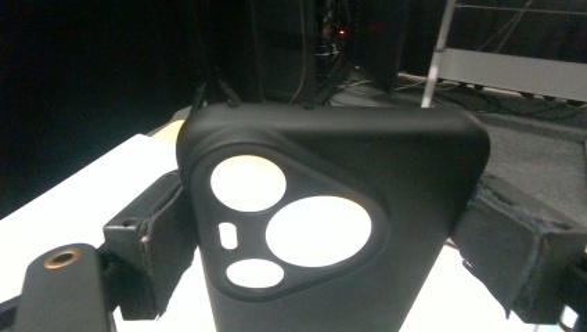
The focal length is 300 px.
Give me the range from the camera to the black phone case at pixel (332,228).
approx. 0.081 meters
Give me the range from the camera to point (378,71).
approx. 1.730 meters
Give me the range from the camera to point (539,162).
approx. 1.375 meters
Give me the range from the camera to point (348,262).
approx. 0.087 meters
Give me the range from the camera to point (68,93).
approx. 1.050 meters
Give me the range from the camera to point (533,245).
approx. 0.063 meters
